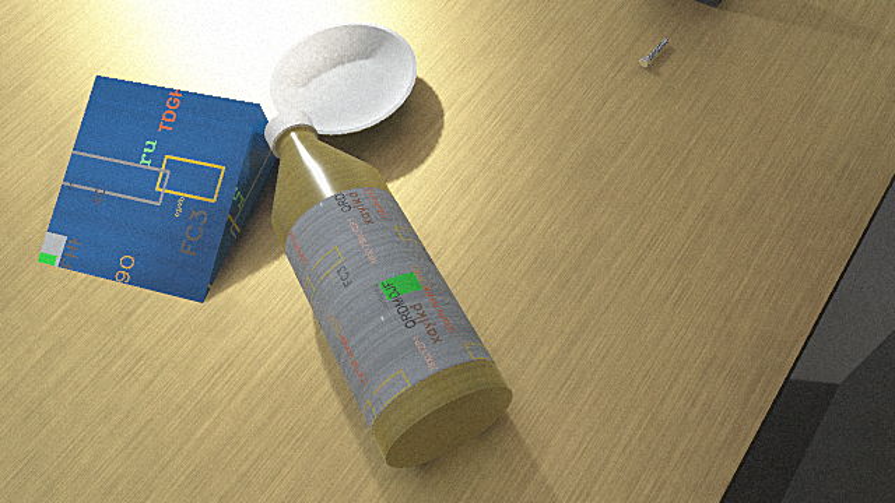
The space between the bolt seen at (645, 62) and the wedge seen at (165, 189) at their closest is 24.7 centimeters.
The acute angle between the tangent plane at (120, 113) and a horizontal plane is 20°.
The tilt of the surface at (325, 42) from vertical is 44°.
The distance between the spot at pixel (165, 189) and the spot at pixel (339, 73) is 14.4 centimeters.
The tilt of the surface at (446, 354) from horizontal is 23°.
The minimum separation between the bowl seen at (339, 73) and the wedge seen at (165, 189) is 1.0 centimeters.
